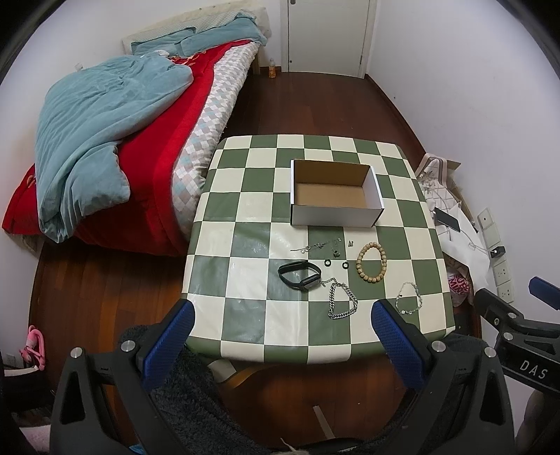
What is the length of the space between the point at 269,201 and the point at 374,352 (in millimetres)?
362

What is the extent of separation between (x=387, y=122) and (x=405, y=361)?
1.746m

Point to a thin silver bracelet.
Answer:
(408,298)

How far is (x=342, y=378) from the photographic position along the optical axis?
61.8cm

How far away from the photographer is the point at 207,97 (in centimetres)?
66.1

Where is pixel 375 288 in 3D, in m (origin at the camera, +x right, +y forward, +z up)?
(0.171, 0.360, -0.094)

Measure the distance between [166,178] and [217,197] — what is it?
0.144 meters

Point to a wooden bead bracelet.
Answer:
(371, 262)

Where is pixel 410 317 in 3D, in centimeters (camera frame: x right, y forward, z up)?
(24.1, 33.0, -15.0)

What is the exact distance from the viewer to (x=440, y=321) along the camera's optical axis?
32.0cm

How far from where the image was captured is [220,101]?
675 mm

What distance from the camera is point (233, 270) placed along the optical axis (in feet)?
1.248

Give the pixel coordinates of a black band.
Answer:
[299, 275]

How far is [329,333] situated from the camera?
32.7cm

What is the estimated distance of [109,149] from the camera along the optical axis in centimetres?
39.8

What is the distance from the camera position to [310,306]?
350mm

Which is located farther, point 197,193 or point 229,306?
point 197,193

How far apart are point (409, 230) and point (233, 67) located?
114.5 centimetres

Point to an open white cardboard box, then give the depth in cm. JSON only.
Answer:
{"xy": [334, 190], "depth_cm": 46.1}

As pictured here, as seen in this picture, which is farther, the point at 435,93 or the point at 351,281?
the point at 435,93

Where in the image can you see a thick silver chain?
(341, 301)

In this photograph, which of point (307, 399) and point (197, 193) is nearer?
point (197, 193)

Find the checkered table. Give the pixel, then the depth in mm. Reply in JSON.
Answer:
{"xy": [245, 216], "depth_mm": 432}
